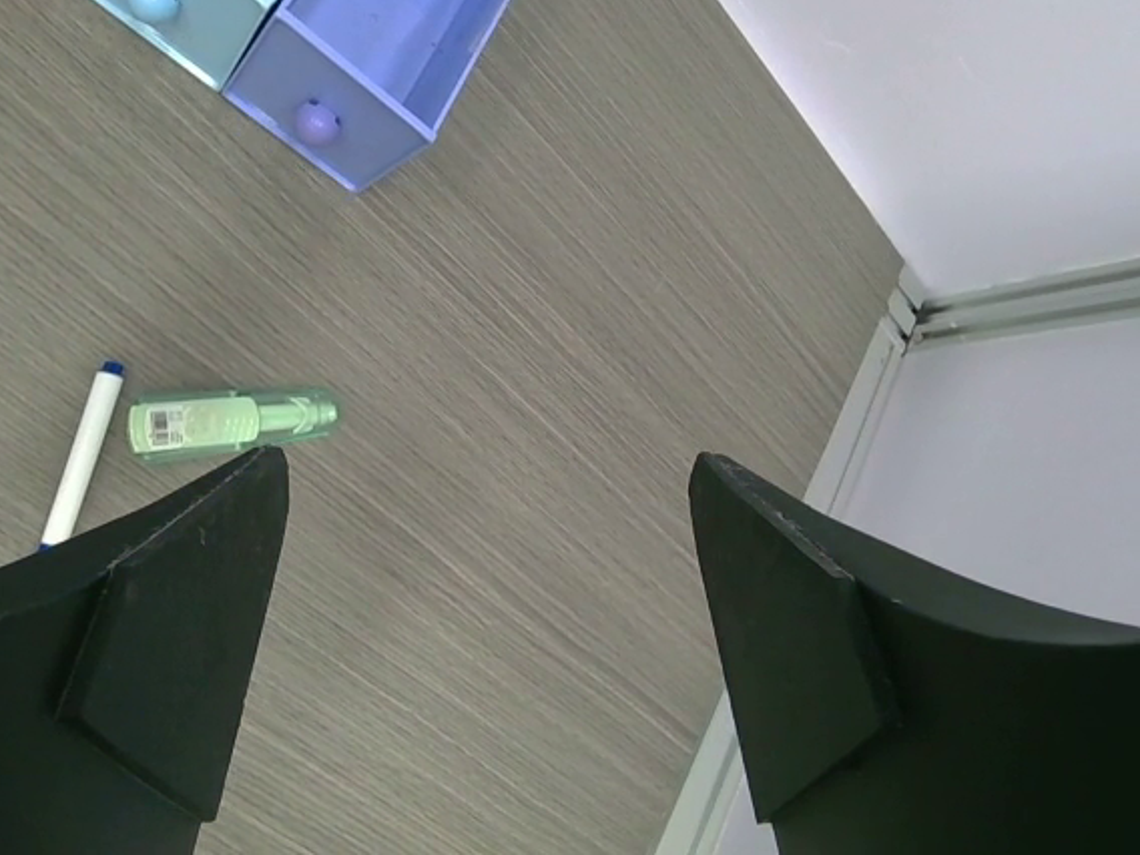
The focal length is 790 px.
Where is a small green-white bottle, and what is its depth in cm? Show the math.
Location: (213, 422)
Endpoints: (128, 430), (337, 417)
Span in pixels = √((337 − 128)² + (430 − 417)²) = 209 px
True span ≈ 8.4 cm
Distance from the camera = focal length × true span ÷ span in pixels = 790 × 8.4 ÷ 209 = 31.8 cm
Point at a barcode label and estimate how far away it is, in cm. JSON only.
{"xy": [169, 418], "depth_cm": 30.6}
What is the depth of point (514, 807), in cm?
38.1
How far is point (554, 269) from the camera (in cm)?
43.4
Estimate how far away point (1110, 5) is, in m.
0.441
